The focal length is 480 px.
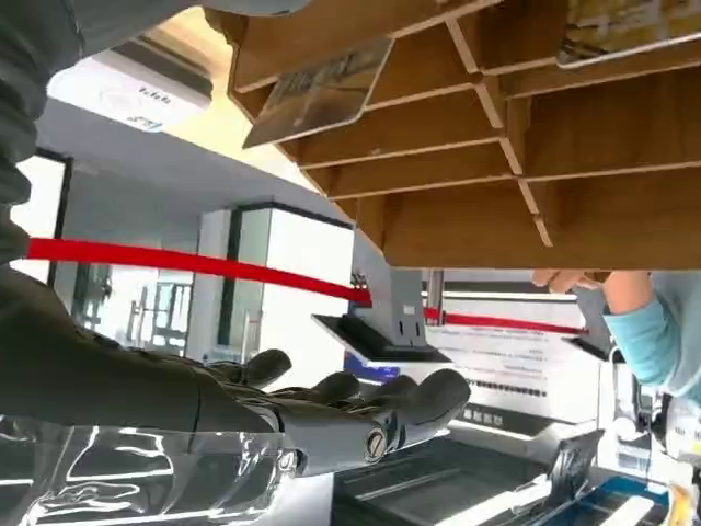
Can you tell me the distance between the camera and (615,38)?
0.347 ft

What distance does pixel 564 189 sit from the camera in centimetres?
24.0

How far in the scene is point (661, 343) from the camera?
0.745 metres

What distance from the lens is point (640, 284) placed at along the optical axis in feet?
2.395

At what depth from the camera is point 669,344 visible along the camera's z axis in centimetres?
74.4

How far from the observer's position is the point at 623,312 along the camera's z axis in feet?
2.474
